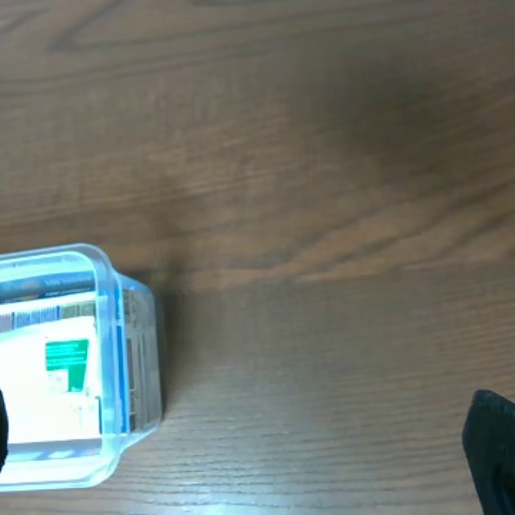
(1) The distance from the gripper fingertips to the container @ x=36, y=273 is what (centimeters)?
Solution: 24 cm
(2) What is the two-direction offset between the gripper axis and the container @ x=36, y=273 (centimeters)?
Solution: 13 cm to the left, 6 cm down
